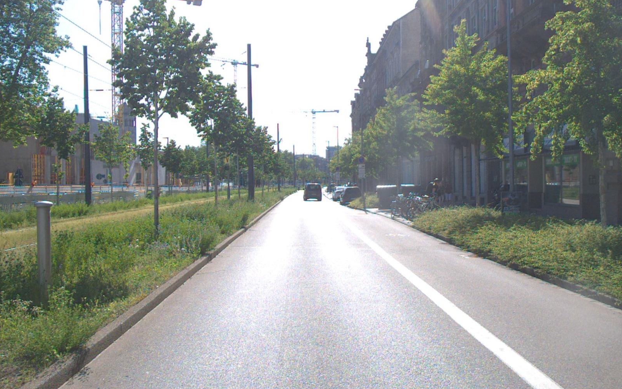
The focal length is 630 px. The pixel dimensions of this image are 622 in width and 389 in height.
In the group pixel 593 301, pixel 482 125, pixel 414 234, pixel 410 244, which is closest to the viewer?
pixel 593 301

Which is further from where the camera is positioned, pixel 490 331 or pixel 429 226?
pixel 429 226

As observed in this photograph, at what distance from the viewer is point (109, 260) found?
425 inches

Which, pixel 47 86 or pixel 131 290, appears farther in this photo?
pixel 47 86

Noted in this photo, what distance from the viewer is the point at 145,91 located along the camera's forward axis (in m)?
13.3

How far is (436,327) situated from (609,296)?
133 inches

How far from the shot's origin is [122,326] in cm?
653

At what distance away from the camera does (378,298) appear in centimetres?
891

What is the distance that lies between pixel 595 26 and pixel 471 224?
20.9 ft

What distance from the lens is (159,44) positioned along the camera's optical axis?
521 inches

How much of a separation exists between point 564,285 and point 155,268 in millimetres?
6847

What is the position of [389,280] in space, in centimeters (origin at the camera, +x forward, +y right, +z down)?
(1065, 134, 140)

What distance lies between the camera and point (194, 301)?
27.4 feet

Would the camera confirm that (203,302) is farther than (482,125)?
No

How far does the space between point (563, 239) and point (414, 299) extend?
16.7 feet

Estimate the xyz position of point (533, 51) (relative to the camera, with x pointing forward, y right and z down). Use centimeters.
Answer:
(2791, 996, -611)

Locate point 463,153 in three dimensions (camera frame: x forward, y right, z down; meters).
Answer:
(43.13, 10.50, -2.72)

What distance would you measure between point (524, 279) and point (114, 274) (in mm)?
6993

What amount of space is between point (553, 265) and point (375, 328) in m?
5.31

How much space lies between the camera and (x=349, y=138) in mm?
74049

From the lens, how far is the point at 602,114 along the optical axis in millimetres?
13579

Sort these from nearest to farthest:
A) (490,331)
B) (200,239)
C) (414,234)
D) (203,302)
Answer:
(490,331) → (203,302) → (200,239) → (414,234)

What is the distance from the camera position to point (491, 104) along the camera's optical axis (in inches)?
870
